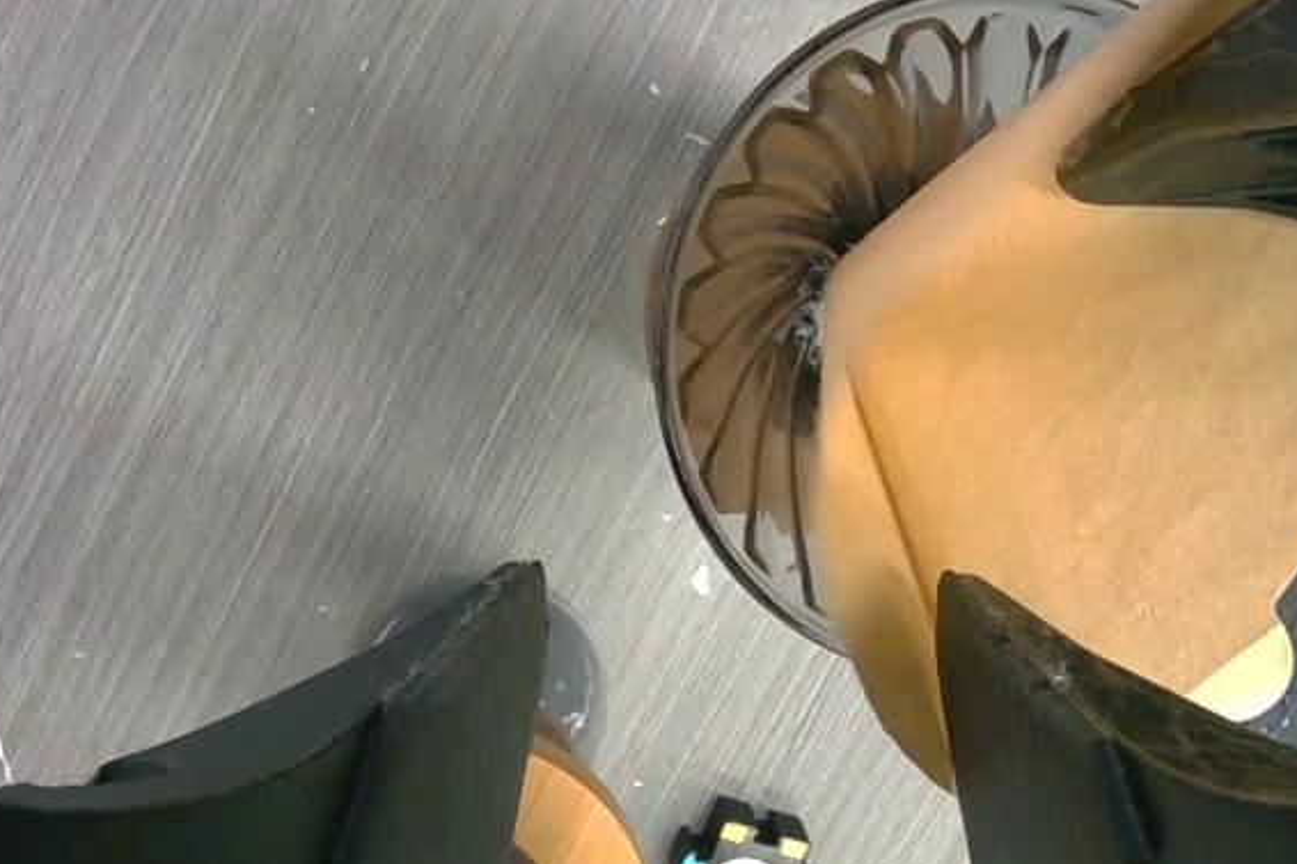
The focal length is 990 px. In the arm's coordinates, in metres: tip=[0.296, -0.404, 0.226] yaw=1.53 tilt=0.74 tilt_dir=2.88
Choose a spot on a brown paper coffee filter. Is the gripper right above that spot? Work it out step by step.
Brown paper coffee filter: pixel (1107, 365)
Spot straight below the gripper: (729, 569)
Offset right in the image ≈ 0.056 m
Offset up in the image ≈ 0.032 m
Image right, in the arm's axes = (cos(yaw), sin(yaw)) = (cos(1.53), sin(1.53)) = (0.041, 0.999)
Image up, in the arm's axes = (-sin(yaw), cos(yaw)) = (-0.999, 0.041)
Move = offset right · image right + offset up · image up = 0.056 · (0.041, 0.999) + 0.032 · (-0.999, 0.041) = (-0.030, 0.057) m
Goal = tip + move = (0.296, -0.404) + (-0.030, 0.057) = (0.266, -0.347) m
Length of the move = √((-0.030)² + 0.057²) = 0.064 m
Lined up (within 0.02 m)? 0.064 ≥ 0.02, so no
